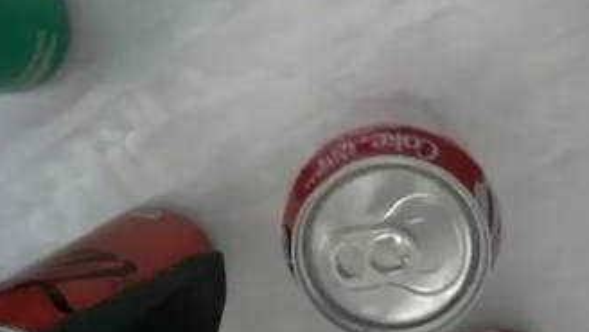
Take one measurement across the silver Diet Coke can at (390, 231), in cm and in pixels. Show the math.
Physical size: about 6.0 cm
Edge pixels: (316, 305), (468, 154)
Apparent size = sqrt((468 - 316)^2 + (305 - 154)^2) = 214 px
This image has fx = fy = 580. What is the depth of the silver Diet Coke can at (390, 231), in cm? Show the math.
Depth = focal length * physical size / apparent size = 580 * 6.0 / 214 = 16.3 cm
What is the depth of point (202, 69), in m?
0.274
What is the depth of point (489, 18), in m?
0.259
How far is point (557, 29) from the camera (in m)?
0.258
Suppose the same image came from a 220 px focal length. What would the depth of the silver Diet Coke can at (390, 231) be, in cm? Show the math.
Depth = focal length * physical size / apparent size = 220 * 6.0 / 214 = 6.2 cm
